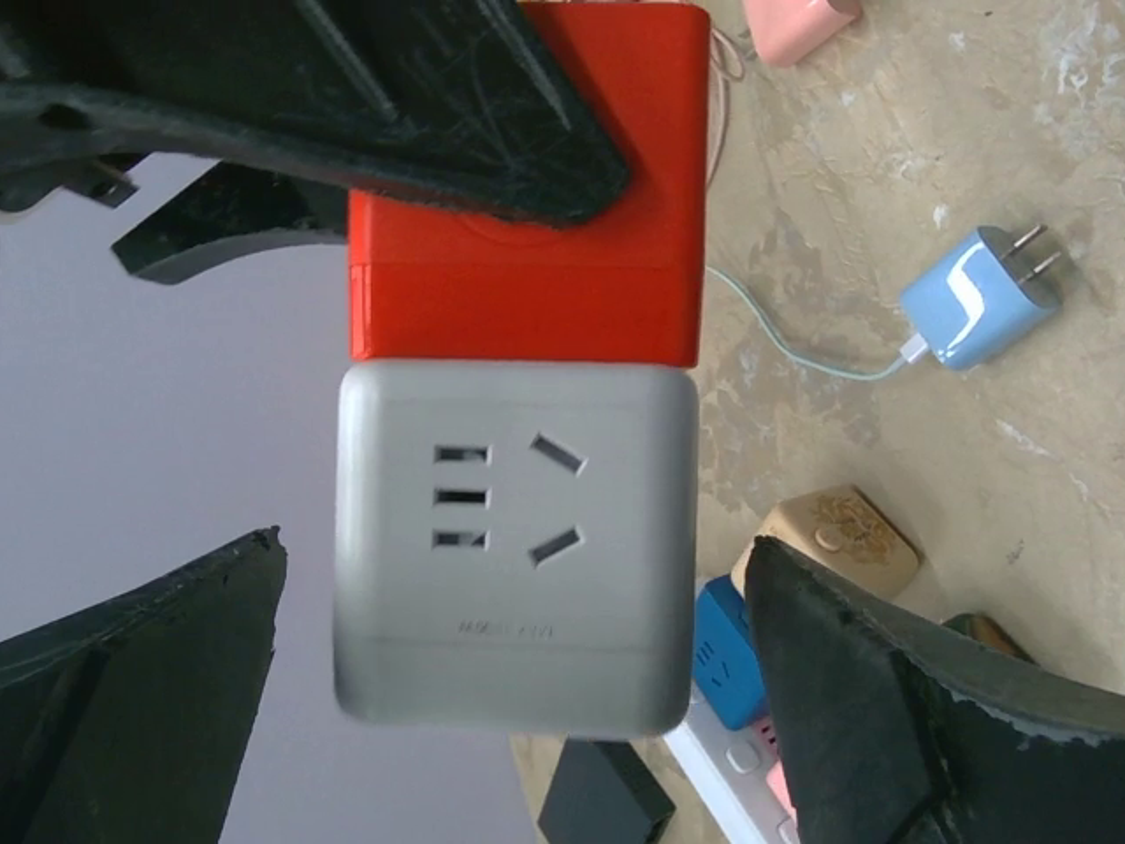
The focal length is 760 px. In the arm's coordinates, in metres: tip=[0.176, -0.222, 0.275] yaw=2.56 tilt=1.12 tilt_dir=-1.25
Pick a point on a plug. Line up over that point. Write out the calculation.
Plug: at (515, 589)
Spot straight below the gripper: (1113, 405)
Gap right in the image ≈ 0.031 m, ignoring height (the point only appears left of the landing spot because of the viewpoint)
Gap up in the image ≈ 0.010 m, ignoring height (the point only appears below the landing spot because of the viewpoint)
Image right, in the arm's axes = (cos(yaw), sin(yaw)) = (cos(2.56), sin(2.56)) = (-0.836, 0.549)
Image up, in the arm's axes = (-sin(yaw), cos(yaw)) = (-0.549, -0.836)
Move = gap right × image right + gap up × image up = 0.031 × (-0.836, 0.549) + 0.010 × (-0.549, -0.836) = (-0.031, 0.009) m
Target = tip + move = (0.176, -0.222) + (-0.031, 0.009) = (0.145, -0.213) m
Length of the move = √((-0.031)² + 0.009²) = 0.032 m
Lined up before the move (within 0.02 m)? 0.032 ≥ 0.02, so no
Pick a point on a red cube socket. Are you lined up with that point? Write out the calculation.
Red cube socket: at (475, 289)
Spot straight below the gripper: (1113, 405)
Gap right in the image ≈ 0.009 m, ignoring height (the point only appears left of the landing spot because of the viewpoint)
Gap up in the image ≈ 0.052 m
Image right, in the arm's axes = (cos(yaw), sin(yaw)) = (cos(2.56), sin(2.56)) = (-0.836, 0.549)
Image up, in the arm's axes = (-sin(yaw), cos(yaw)) = (-0.549, -0.836)
Move = gap right × image right + gap up × image up = 0.009 × (-0.836, 0.549) + 0.052 × (-0.549, -0.836) = (-0.036, -0.039) m
Target = tip + move = (0.176, -0.222) + (-0.036, -0.039) = (0.140, -0.261) m
Length of the move = √((-0.036)² + (-0.039)²) = 0.053 m
Lined up (within 0.02 m)? 0.053 ≥ 0.02, so no
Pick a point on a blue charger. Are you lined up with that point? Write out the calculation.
Blue charger: at (728, 672)
Spot straight below the gripper: (1113, 405)
Gap right in the image ≈ -0.120 m
Gap up in the image ≈ -0.156 m
Image right, in the arm's axes = (cos(yaw), sin(yaw)) = (cos(2.56), sin(2.56)) = (-0.836, 0.549)
Image up, in the arm's axes = (-sin(yaw), cos(yaw)) = (-0.549, -0.836)
Move = gap right × image right + gap up × image up = -0.120 × (-0.836, 0.549) + (-0.156) × (-0.549, -0.836) = (0.186, 0.065) m
Target = tip + move = (0.176, -0.222) + (0.186, 0.065) = (0.362, -0.157) m
Length of the move = √(0.186² + 0.065²) = 0.197 m
Lined up (within 0.02 m)? 0.197 ≥ 0.02, so no
